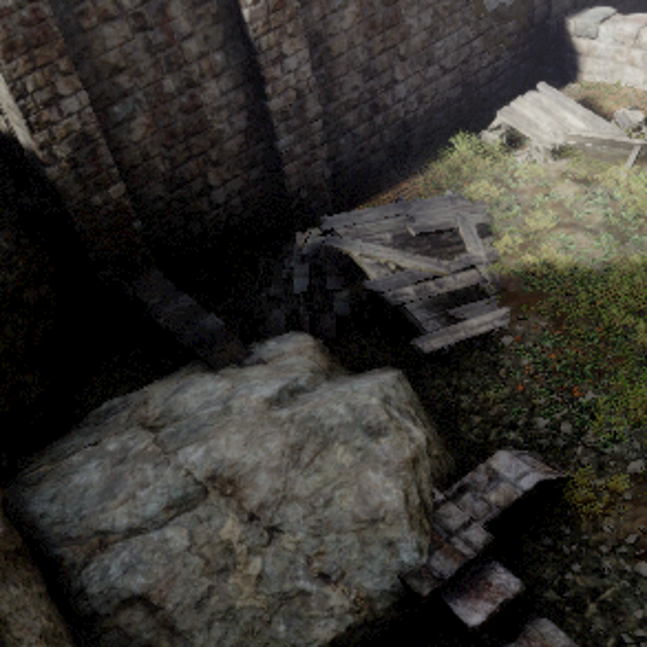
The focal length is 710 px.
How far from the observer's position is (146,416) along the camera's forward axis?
11.8 metres

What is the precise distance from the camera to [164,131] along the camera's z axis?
1494cm

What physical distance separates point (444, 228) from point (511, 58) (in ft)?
25.9

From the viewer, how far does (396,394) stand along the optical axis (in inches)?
425

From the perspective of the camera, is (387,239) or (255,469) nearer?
(255,469)

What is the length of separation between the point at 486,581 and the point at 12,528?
637 cm

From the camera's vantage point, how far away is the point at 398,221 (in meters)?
15.5

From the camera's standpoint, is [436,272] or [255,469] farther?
[436,272]

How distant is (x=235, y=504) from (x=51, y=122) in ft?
26.7

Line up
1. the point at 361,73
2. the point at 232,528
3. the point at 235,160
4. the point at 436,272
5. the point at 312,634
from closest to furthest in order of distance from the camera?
the point at 312,634 < the point at 232,528 < the point at 436,272 < the point at 235,160 < the point at 361,73

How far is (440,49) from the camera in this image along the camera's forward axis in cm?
1892

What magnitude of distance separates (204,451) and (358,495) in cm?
242

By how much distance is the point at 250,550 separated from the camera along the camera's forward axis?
9329 millimetres

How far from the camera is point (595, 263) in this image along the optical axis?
47.7 ft

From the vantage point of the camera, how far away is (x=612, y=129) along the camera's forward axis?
18.1 meters

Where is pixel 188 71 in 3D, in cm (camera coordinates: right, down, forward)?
(-286, -520, 1468)

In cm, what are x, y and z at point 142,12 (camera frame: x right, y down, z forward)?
(-354, -595, 1353)

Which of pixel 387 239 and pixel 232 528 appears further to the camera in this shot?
pixel 387 239

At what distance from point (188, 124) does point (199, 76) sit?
1017mm

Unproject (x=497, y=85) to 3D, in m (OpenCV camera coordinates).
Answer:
(4.82, -6.73, 20.93)

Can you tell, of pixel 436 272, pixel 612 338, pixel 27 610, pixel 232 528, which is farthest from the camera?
pixel 436 272

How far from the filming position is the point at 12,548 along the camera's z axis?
353 inches

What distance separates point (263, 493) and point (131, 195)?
826 cm
